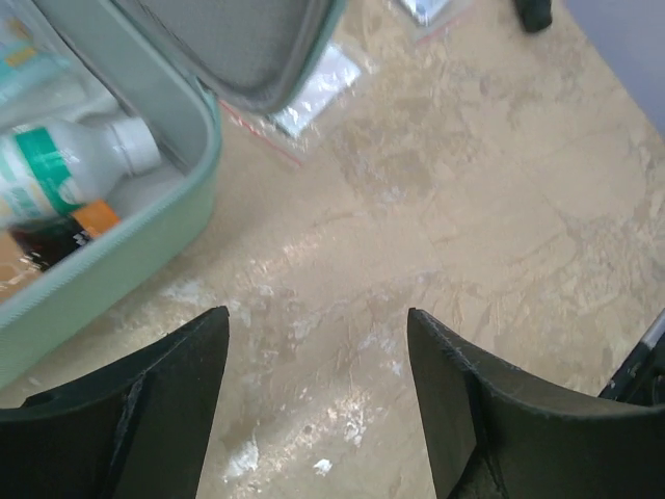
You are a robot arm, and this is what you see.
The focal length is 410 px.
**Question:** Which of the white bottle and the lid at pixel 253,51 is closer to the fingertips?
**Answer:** the lid

